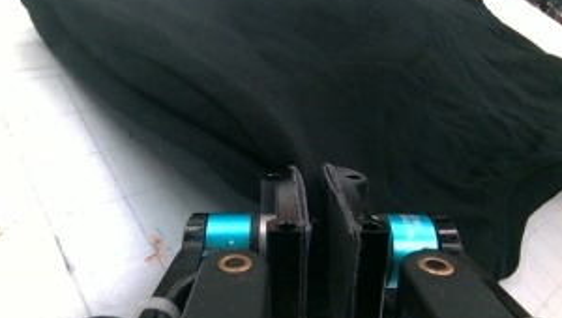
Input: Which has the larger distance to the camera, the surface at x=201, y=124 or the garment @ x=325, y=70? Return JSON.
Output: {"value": "garment @ x=325, y=70"}
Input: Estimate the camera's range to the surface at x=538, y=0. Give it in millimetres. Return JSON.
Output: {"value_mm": 3208}
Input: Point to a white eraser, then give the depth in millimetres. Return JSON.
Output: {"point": null, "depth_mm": null}
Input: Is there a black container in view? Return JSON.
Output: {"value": false}
